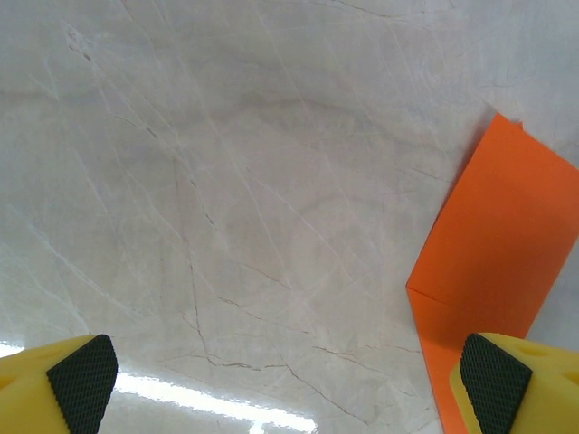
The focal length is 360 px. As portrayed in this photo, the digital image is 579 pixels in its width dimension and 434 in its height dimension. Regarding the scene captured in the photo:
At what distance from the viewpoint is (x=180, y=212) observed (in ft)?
0.457

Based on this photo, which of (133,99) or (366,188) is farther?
(366,188)

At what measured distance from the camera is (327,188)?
15.9 centimetres

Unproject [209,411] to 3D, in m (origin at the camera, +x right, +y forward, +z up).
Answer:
(-0.032, 0.152, -0.083)

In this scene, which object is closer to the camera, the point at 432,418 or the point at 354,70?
the point at 354,70

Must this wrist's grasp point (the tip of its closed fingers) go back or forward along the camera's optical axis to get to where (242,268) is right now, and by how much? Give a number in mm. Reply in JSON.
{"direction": "forward", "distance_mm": 57}

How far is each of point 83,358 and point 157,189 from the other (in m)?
0.070

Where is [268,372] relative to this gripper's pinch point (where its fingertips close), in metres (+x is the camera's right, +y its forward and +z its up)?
(-0.008, 0.066, -0.034)

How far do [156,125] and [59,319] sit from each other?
80 millimetres

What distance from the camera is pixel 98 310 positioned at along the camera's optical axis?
133 mm

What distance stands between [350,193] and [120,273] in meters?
0.102

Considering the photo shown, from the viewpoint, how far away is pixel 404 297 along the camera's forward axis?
7.08 inches

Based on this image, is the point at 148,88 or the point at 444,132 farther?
the point at 444,132

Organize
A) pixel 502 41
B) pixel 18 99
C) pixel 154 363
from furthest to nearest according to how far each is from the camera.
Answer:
pixel 502 41 → pixel 154 363 → pixel 18 99

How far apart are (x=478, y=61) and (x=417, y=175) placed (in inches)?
2.69

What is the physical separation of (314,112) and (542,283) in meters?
0.178

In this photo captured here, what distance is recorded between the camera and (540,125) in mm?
199

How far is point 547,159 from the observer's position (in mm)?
203

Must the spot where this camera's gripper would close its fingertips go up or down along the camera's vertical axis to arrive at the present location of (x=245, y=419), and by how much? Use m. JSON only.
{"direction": "down", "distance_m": 0.055}

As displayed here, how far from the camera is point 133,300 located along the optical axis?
137 mm

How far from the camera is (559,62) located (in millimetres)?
198

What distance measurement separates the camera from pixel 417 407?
0.627 ft

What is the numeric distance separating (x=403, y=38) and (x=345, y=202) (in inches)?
3.21

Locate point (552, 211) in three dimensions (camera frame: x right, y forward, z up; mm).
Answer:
(159, 209, 4)

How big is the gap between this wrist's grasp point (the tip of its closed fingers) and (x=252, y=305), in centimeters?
6.2

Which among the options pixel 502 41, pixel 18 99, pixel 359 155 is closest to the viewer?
pixel 18 99

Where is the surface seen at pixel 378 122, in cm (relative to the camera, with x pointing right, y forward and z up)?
(4.4, 16.4, 4.4)
